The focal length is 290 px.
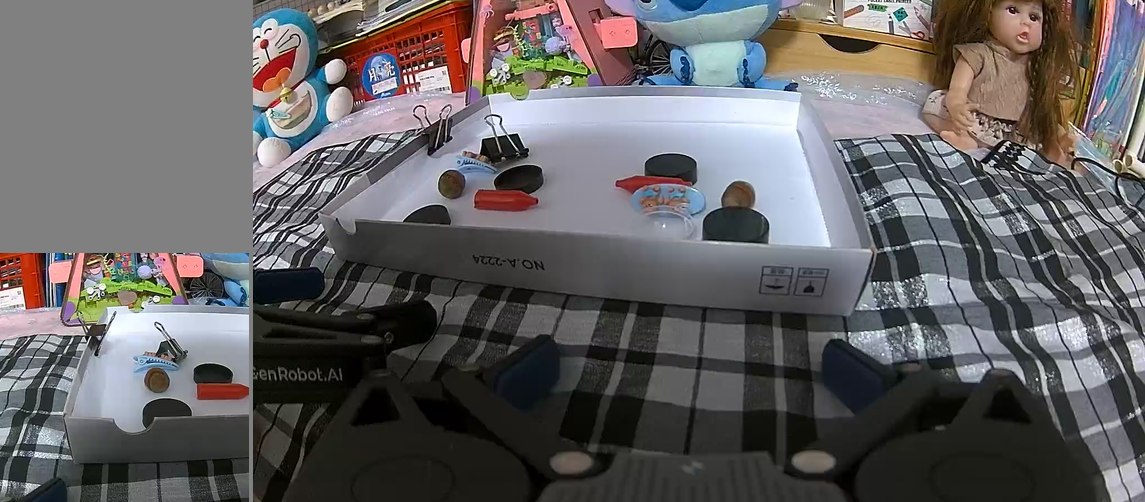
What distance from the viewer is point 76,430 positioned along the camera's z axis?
15.2 cm

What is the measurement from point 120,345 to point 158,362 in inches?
2.60

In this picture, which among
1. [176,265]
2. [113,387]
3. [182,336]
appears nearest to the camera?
[113,387]

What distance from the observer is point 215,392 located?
0.690ft

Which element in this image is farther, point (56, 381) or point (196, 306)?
point (196, 306)

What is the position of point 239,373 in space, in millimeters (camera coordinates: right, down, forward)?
(102, -5, 245)

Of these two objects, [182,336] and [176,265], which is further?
[176,265]

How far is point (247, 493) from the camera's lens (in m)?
0.14

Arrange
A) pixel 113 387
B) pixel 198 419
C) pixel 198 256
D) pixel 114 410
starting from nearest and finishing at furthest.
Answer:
pixel 198 419, pixel 114 410, pixel 113 387, pixel 198 256

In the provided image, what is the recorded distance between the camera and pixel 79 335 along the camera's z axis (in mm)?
357

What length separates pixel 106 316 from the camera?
0.34m

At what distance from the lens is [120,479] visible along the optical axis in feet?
0.51

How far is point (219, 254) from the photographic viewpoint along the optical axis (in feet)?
1.20

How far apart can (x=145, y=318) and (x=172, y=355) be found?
10.3 centimetres

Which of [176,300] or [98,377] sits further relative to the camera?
[176,300]

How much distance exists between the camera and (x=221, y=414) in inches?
7.77

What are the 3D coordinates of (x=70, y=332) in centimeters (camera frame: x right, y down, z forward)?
(-7.3, -6.2, 38.6)

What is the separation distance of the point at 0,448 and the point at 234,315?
0.30 metres

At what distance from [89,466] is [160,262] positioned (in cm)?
30.2

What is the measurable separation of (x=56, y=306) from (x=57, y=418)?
34.1cm

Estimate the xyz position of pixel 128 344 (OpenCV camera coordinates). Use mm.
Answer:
(4, -35, 305)

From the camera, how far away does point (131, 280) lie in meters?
0.40

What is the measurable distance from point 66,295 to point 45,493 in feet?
1.09
